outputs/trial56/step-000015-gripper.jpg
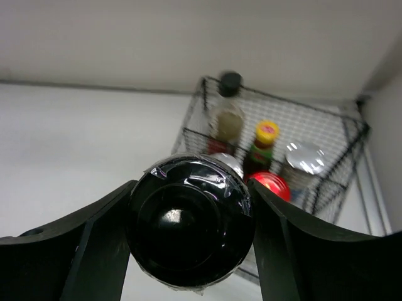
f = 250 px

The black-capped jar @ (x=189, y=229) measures 5.7 centimeters across.
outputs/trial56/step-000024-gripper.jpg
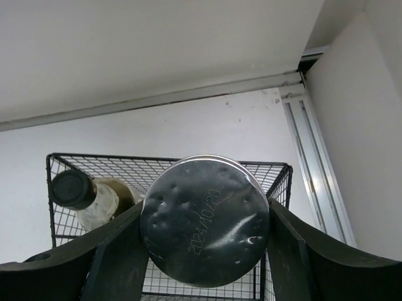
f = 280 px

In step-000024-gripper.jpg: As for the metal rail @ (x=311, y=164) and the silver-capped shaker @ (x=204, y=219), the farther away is the metal rail.
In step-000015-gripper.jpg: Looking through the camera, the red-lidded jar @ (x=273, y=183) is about 35.5 centimeters away.
